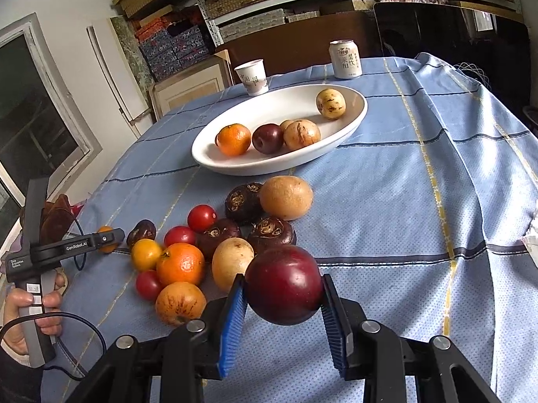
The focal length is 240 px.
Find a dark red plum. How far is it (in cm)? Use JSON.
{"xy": [283, 285], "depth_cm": 10.1}
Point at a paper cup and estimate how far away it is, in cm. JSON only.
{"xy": [253, 77], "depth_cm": 50.5}
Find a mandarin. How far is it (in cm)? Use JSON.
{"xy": [234, 139], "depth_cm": 29.7}
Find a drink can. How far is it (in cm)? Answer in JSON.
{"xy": [345, 59], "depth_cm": 42.7}
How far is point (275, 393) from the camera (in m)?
0.120
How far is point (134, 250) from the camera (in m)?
0.213
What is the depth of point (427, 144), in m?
0.245
